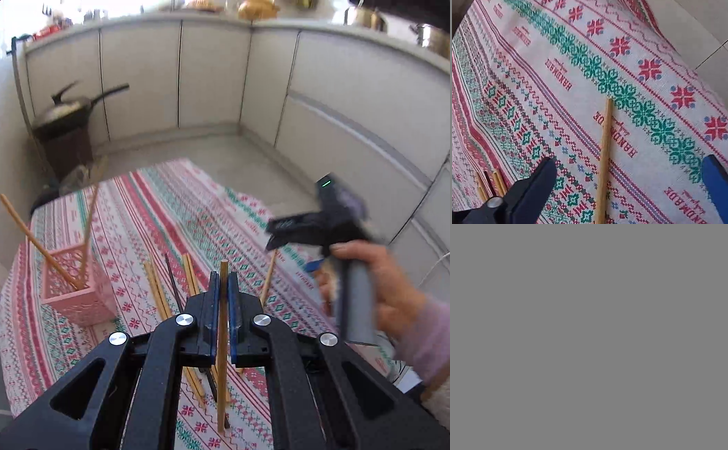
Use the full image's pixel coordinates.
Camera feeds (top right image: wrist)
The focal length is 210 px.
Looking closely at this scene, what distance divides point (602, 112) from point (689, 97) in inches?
2.41

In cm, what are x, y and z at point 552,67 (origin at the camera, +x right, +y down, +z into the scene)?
(-3.4, -3.7, 17.6)

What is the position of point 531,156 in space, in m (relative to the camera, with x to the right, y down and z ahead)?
(-0.055, 0.041, 0.187)

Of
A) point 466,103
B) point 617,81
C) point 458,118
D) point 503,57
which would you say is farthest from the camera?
point 458,118

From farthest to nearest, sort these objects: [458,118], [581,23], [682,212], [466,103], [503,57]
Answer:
[458,118] → [466,103] → [503,57] → [581,23] → [682,212]

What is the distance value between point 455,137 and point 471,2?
91.2cm

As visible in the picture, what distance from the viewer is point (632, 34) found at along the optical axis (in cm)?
14.0

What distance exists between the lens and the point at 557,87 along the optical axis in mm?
171

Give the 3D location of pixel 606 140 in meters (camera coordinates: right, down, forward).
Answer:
(0.011, 0.020, 0.143)

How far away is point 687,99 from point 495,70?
0.19m

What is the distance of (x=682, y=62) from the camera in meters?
0.13

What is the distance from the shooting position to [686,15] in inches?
13.81

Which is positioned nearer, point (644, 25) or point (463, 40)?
point (644, 25)

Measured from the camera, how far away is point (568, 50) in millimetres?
166

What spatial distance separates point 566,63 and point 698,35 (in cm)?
30.3

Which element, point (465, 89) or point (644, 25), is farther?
point (465, 89)

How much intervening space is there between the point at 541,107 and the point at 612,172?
0.277 feet

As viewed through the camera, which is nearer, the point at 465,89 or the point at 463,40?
the point at 465,89

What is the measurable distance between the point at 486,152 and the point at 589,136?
0.520 ft

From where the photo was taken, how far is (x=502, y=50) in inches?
8.24

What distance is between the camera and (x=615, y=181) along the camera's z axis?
0.14 meters

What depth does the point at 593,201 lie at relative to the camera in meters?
0.15

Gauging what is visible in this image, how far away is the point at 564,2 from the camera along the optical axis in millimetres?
176
